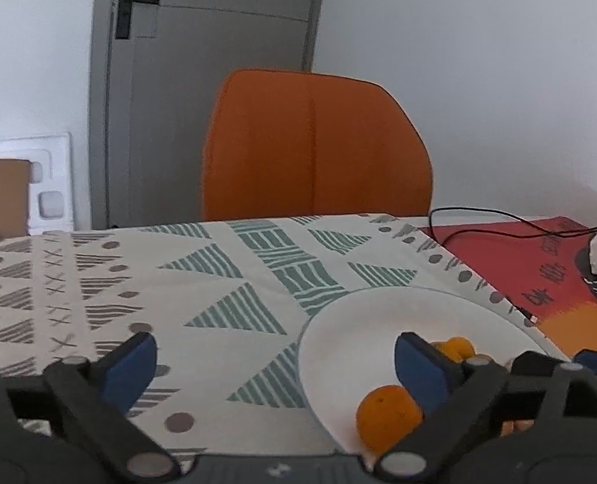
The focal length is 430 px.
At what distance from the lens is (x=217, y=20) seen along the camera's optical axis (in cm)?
144.2

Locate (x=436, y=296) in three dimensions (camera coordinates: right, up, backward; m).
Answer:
(0.117, -0.046, -0.354)

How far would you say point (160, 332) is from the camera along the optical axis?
1.029ft

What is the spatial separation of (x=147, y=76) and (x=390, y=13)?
2.893 feet

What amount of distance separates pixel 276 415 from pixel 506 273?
385 millimetres

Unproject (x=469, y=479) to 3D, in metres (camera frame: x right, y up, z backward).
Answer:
(0.026, -0.036, -0.055)

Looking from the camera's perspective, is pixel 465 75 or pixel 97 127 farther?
pixel 97 127

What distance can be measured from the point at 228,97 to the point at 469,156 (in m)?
0.672

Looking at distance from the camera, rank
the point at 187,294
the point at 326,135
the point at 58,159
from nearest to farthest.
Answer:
the point at 187,294
the point at 326,135
the point at 58,159

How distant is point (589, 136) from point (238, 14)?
1.282 m

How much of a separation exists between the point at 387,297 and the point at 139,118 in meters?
1.407

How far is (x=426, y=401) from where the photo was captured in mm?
118

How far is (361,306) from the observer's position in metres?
0.334

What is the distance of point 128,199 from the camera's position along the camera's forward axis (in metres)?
1.600

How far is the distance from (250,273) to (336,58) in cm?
135.8

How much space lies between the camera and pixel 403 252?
1.636 ft

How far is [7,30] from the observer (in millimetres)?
1113

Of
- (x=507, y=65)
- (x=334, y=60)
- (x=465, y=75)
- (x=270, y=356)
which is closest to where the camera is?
(x=270, y=356)

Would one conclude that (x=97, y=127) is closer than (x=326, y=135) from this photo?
No

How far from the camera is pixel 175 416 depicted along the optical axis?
0.247 metres

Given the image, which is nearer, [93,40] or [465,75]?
[465,75]

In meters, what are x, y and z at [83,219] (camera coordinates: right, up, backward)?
(-0.842, 0.089, -1.550)

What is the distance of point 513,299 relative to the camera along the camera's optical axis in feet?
1.491
